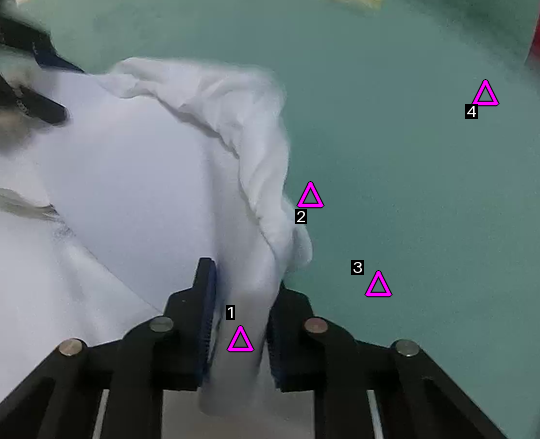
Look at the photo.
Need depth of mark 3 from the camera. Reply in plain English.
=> Relative to the camera, mark 3 sits at a depth of 0.193 m.
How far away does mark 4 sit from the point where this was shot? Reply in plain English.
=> Relative to the camera, mark 4 sits at a depth of 0.364 m.
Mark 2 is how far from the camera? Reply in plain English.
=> The distance between the lens and mark 2 is 0.220 m.
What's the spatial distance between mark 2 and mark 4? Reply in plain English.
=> A straight line from mark 2 to mark 4 would be 0.402 m long.
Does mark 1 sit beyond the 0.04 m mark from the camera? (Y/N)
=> Y
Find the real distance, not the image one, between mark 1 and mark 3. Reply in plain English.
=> Straight-line distance, mark 1 to mark 3: 0.129 m.
